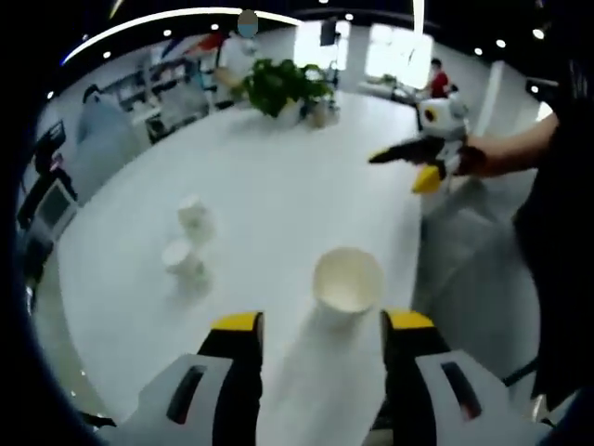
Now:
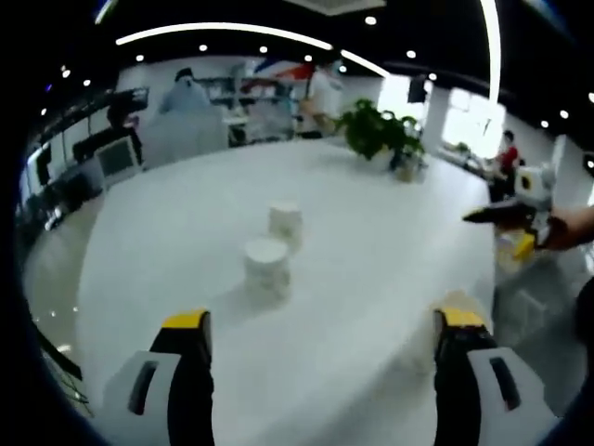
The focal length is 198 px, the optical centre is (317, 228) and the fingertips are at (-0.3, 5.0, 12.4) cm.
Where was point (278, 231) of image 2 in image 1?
[189, 226]
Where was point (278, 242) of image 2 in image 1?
[185, 240]
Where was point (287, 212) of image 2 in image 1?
[189, 207]
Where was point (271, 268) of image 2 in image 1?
[184, 267]
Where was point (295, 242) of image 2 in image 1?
[205, 232]
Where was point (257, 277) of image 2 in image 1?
[178, 277]
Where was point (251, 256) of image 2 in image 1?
[165, 262]
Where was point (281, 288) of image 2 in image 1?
[199, 281]
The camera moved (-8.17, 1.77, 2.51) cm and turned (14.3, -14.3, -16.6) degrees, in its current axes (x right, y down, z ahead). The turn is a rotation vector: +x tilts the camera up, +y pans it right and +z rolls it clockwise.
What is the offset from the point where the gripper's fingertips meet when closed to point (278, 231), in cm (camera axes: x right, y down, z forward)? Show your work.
Same point in image 1: (189, 226)
Lens distortion: too large to triangulate
Estimated depth ≈ 31.2 cm
Right of the camera = (x - centre x) * depth / focal length = (278 - 317) * 31.2 / 198 = -6.1 cm
Down from the camera = (y - centre y) * depth / focal length = (231 - 228) * 31.2 / 198 = 0.5 cm
From the fingertips = (right, down, depth) - fingertips = (-6.1, 0.5, 31.2) - (-0.3, 5.0, 12.4) = (-5.8, -4.5, 18.8) cm
Between the fingers? no
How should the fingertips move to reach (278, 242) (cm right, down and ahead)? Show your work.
Same point in image 1: (185, 240)
Lens distortion: too large to triangulate
Estimated depth ≈ 23.5 cm
Right of the camera = (x - centre x) * depth / focal length = (278 - 317) * 23.5 / 198 = -4.6 cm
Down from the camera = (y - centre y) * depth / focal length = (242 - 228) * 23.5 / 198 = 1.7 cm
From the fingertips = (right, down, depth) - fingertips = (-4.6, 1.7, 23.5) - (-0.3, 5.0, 12.4) = (-4.3, -3.3, 11.1) cm
Between the fingers? no
